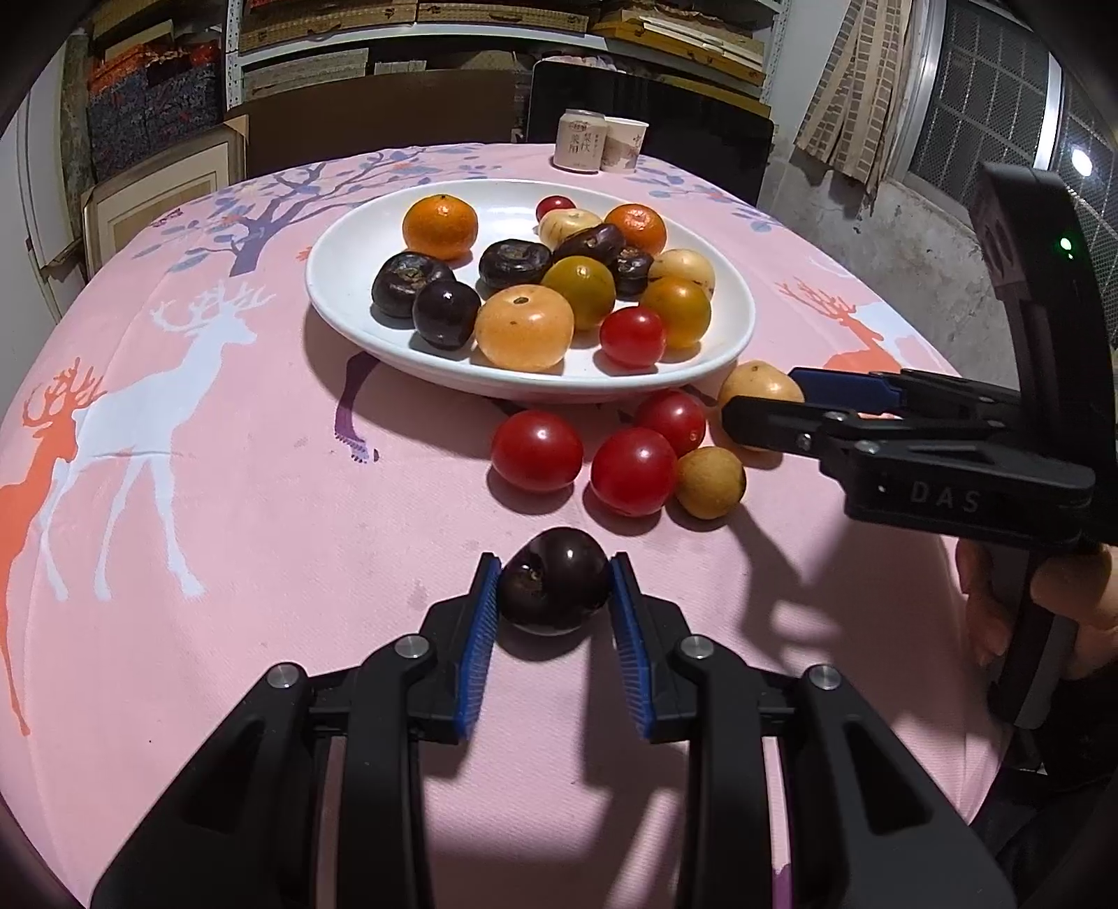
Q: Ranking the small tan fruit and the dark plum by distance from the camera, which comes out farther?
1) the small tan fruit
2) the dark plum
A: 1
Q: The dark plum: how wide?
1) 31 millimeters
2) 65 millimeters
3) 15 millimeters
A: 1
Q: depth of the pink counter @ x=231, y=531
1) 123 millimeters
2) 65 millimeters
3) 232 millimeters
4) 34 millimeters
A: 1
